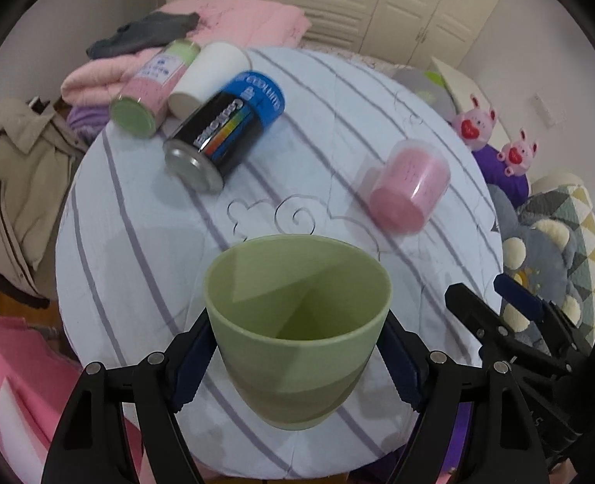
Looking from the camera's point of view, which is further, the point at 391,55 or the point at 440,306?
the point at 391,55

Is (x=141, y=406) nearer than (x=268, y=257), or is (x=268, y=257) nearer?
(x=141, y=406)

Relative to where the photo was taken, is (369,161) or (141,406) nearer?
(141,406)

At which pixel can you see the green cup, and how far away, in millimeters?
(299, 321), 133 millimeters

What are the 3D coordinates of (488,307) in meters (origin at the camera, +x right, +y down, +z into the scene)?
(0.104, 0.035, 0.095)

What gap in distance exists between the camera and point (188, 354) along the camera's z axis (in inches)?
2.92

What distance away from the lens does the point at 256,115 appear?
0.588 feet

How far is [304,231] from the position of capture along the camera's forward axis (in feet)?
0.651

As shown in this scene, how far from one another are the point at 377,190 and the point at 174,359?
17.9cm

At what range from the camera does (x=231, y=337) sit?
7.3 cm

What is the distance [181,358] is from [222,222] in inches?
5.33

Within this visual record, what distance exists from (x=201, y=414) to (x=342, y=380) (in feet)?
0.425

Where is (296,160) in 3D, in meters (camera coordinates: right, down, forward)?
(-0.001, -0.079, 0.223)

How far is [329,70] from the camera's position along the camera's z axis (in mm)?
291

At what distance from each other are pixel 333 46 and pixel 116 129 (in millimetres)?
1835

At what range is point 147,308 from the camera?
15.6 cm

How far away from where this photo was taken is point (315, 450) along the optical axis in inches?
5.34

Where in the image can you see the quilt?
[145,263]

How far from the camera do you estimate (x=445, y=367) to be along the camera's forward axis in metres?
0.064
